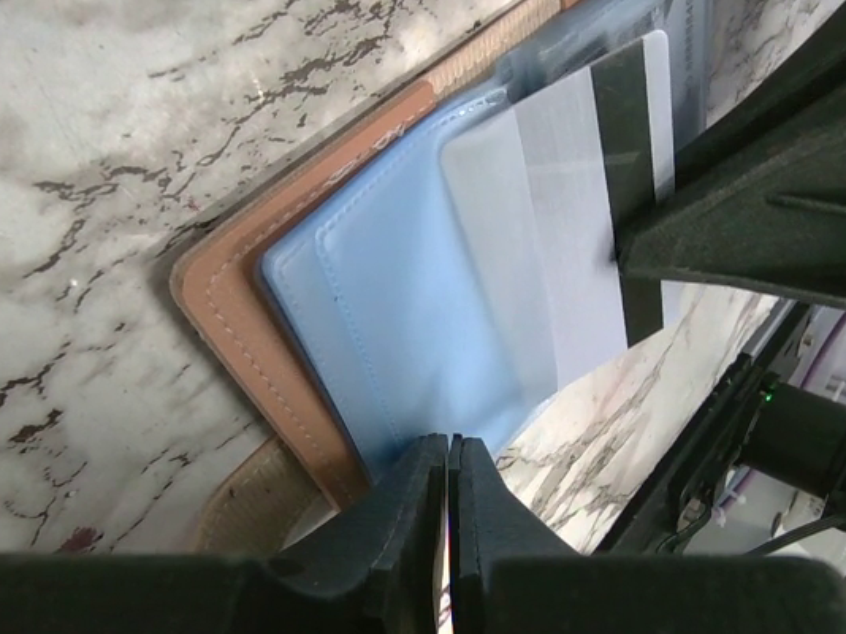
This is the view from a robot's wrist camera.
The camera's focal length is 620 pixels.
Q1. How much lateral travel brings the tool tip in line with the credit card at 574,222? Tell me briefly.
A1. Approximately 0.030m to the right.

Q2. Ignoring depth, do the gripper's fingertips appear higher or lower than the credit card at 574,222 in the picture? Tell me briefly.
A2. The gripper's fingertips are lower in the picture.

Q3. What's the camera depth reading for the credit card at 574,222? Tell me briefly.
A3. 0.147m from the camera.

